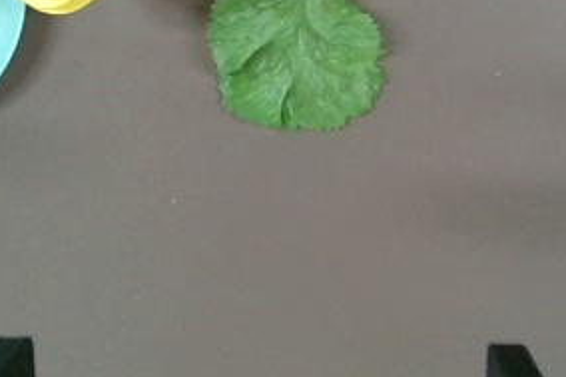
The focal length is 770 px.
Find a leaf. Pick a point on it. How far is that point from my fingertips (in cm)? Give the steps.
Where the fingertips would meet: at (267, 359), depth ≈ 16.4 cm
Leaf: at (297, 50), depth ≈ 51.3 cm
Forward = object depth − fingertip depth = 51.3 − 16.4 = 34.9 cm
Right of the fingertips ≈ -0.2 cm
Down from the fingertips ≈ -7.8 cm
Straight-line distance = √(forward² + right² + down²) = √(34.9² + (-0.2)² + (-7.8)²) = 35.8 cm
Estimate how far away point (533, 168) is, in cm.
54.1
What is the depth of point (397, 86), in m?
0.53
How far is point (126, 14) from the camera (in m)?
0.52
